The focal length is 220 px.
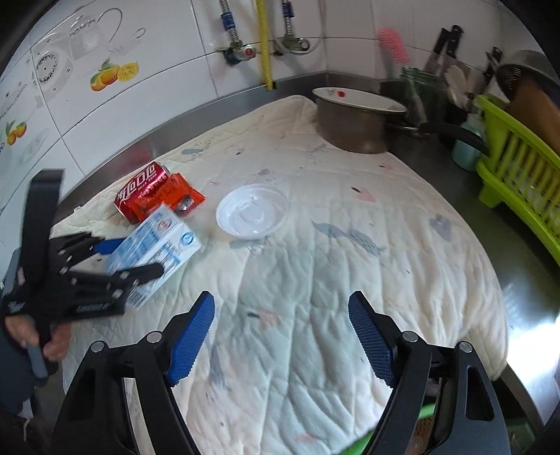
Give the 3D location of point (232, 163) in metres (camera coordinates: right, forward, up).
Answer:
(-0.090, 0.395, 0.145)

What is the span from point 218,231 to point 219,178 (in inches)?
5.11

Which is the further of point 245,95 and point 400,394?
point 245,95

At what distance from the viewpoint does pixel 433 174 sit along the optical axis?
1.028 feet

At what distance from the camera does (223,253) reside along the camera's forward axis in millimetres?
262

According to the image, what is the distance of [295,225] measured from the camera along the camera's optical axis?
0.27 m

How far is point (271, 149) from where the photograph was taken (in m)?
0.41

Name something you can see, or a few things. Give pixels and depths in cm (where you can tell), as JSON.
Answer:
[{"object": "carton", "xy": [158, 242], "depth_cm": 18.6}, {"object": "mat", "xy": [350, 280], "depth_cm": 21.4}, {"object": "steel counter", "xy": [525, 280]}, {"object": "can", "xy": [140, 191], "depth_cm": 30.1}]

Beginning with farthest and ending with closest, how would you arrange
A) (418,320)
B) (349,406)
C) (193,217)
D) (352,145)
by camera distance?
(352,145), (193,217), (418,320), (349,406)

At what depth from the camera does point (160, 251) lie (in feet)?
0.62

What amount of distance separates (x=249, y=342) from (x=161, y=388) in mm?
153

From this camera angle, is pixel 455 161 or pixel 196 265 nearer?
pixel 196 265

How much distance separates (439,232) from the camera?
0.746 ft

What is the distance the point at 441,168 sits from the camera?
1.056ft

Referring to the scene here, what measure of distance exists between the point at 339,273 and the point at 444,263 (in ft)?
0.43

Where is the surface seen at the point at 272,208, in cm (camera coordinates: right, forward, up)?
(-0.9, 29.8, 4.1)

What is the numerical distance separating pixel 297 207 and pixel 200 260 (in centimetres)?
14.6

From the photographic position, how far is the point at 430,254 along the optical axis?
206mm
